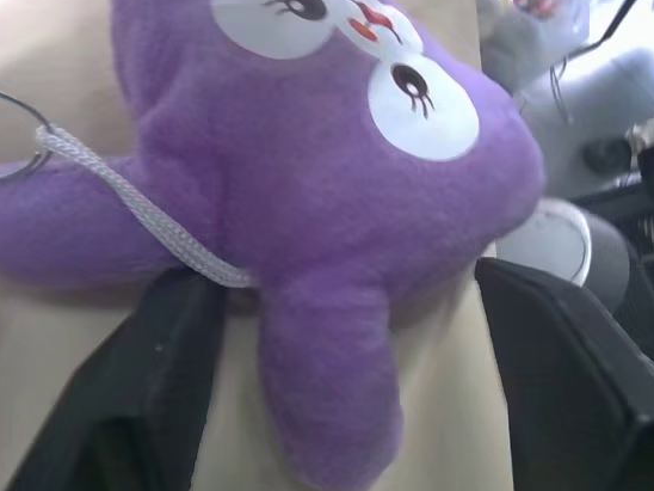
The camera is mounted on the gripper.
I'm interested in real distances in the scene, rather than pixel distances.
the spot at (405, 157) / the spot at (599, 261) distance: 0.19 m
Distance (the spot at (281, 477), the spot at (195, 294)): 0.04 m
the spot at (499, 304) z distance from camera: 0.10 m
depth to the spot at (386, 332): 0.09 m
